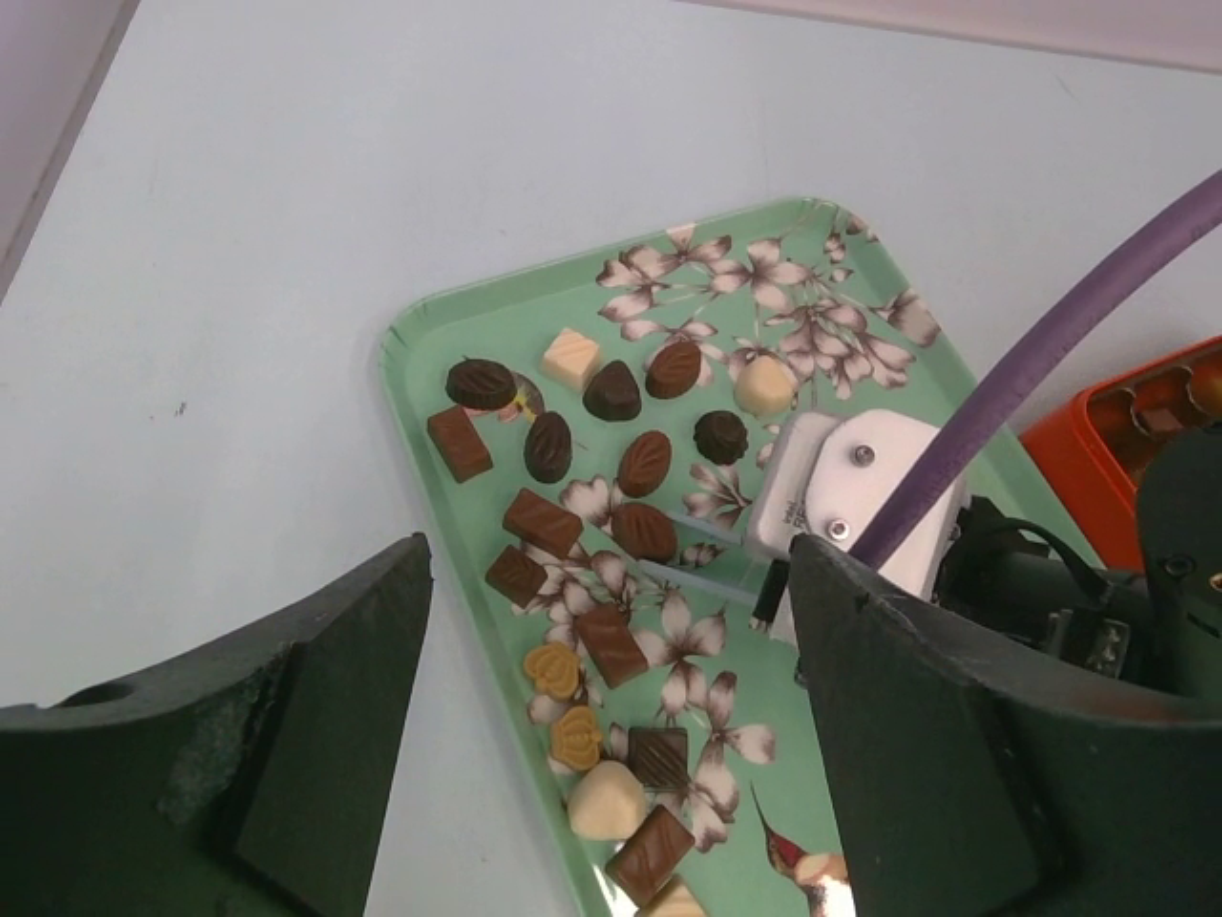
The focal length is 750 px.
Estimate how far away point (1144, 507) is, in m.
0.152
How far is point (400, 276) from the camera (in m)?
0.422
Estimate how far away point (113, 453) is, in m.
0.359
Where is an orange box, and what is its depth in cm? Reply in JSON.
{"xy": [1093, 447], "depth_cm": 36.9}
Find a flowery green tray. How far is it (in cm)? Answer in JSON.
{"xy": [787, 277], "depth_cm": 45.3}
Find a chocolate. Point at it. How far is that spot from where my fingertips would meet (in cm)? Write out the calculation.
Where the fingertips would meet: pixel (608, 553), depth: about 14.9 cm
Chocolate: pixel (451, 430), depth: about 37.0 cm
Ahead = object depth - fingertip depth = 37.0 - 14.9 = 22.1 cm
Right of the fingertips: about -8.1 cm
Down from the fingertips: about -3.4 cm
Distance = sqrt(ahead^2 + right^2 + down^2) = sqrt(22.1^2 + (-8.1)^2 + (-3.4)^2) = 23.8 cm
